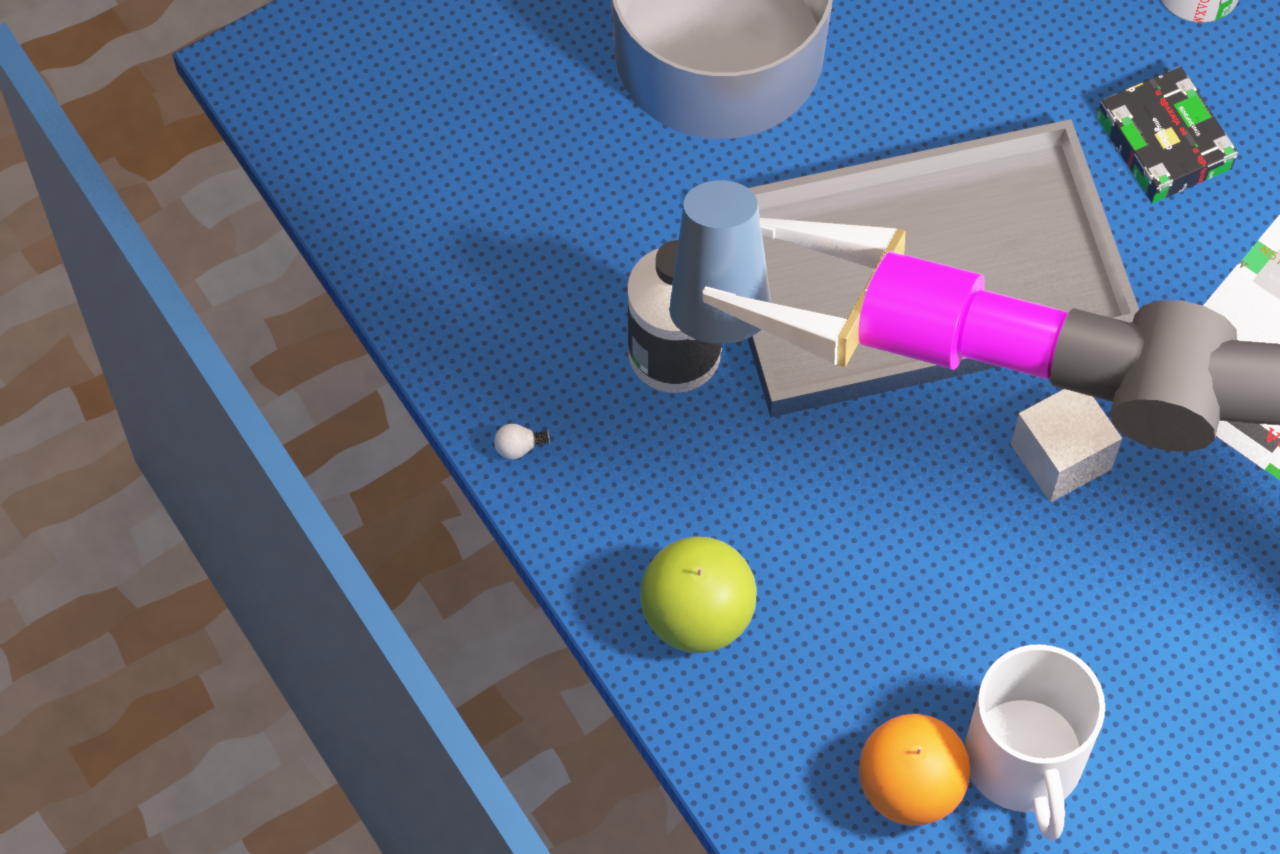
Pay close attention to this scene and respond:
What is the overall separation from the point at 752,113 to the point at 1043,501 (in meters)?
0.375

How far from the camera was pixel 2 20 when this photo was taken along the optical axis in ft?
10.236

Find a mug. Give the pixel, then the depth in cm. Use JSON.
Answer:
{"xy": [1034, 723], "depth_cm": 212.3}

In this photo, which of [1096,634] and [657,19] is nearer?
[1096,634]

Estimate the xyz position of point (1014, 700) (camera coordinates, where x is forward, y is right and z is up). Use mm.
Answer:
(2129, 265, -193)

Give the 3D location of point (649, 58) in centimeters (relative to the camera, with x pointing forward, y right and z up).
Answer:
(226.1, 0.7, 27.7)

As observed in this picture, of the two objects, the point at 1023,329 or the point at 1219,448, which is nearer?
the point at 1023,329

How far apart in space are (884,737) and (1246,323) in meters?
0.458

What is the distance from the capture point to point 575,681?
9.213ft

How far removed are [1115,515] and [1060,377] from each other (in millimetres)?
395

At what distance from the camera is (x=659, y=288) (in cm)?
213.6

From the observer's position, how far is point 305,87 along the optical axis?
235.1 centimetres

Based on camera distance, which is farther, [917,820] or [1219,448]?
[1219,448]

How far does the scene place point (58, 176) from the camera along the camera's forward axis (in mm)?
2252

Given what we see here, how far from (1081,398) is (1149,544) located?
11.8 centimetres

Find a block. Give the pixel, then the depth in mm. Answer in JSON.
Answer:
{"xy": [1065, 442], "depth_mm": 2162}

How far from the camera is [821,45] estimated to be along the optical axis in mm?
2297

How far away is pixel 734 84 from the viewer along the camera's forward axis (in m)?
2.256

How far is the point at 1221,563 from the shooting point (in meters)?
2.179
